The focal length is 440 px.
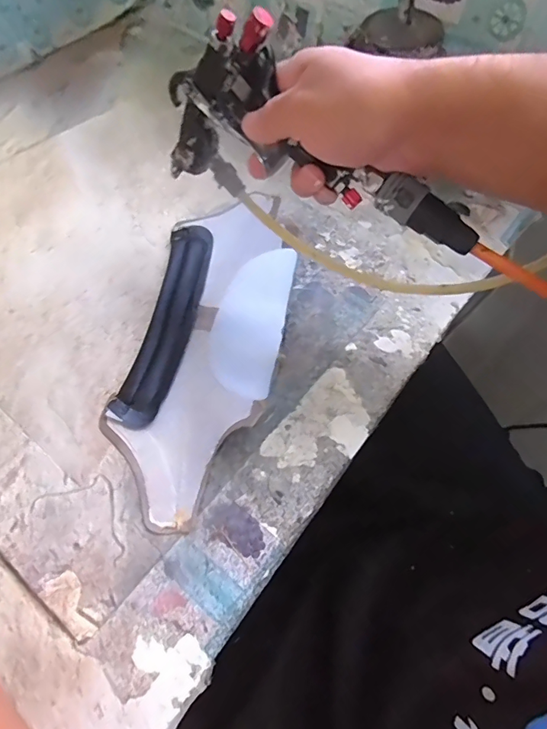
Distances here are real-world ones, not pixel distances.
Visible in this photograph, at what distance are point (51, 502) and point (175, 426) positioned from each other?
0.114 m

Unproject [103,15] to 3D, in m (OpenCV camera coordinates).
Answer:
(-0.284, -0.586, 0.740)

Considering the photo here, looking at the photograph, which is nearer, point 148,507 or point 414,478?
point 148,507

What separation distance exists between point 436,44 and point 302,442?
0.437 meters

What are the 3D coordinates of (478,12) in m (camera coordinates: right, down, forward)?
(0.233, -0.401, 0.503)

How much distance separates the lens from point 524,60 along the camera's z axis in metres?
0.235

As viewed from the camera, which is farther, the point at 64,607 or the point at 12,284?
the point at 12,284

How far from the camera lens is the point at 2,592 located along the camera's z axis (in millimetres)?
325

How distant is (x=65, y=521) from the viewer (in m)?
0.349

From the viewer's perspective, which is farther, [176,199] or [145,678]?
[176,199]

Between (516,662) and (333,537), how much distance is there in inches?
9.81

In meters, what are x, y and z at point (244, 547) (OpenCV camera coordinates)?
(-0.022, 0.139, 0.336)

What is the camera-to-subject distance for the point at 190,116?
352 mm

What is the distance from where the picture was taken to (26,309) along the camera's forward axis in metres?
0.439

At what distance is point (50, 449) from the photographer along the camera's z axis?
1.233 feet

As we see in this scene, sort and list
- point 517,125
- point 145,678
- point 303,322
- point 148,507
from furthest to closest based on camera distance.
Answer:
1. point 303,322
2. point 148,507
3. point 145,678
4. point 517,125

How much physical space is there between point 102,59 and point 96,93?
9.1 cm

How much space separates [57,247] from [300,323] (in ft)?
0.913

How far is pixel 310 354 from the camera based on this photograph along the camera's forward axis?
416 millimetres

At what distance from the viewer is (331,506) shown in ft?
1.689

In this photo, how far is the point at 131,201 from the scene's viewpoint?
51.9cm

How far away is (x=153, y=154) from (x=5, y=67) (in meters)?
0.328

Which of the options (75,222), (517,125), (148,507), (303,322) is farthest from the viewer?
(75,222)
